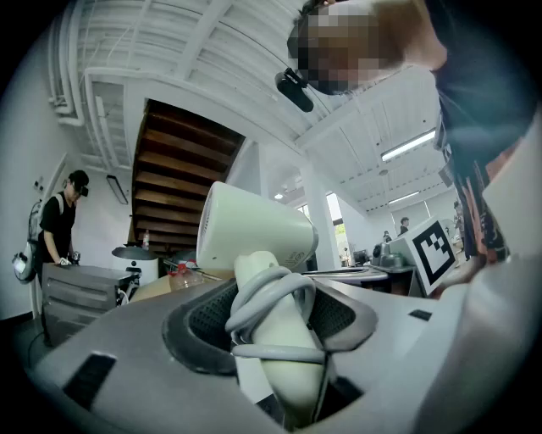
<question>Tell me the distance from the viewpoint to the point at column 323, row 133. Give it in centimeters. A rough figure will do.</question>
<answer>146 centimeters</answer>
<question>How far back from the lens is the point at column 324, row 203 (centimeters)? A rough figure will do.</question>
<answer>166 centimeters</answer>
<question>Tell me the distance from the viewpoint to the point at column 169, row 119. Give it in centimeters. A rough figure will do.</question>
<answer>97 centimeters</answer>
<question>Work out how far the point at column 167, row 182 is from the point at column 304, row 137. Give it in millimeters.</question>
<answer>2008 millimeters</answer>
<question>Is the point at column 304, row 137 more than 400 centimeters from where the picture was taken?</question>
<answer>No</answer>
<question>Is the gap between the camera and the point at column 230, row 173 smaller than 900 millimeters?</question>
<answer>No</answer>
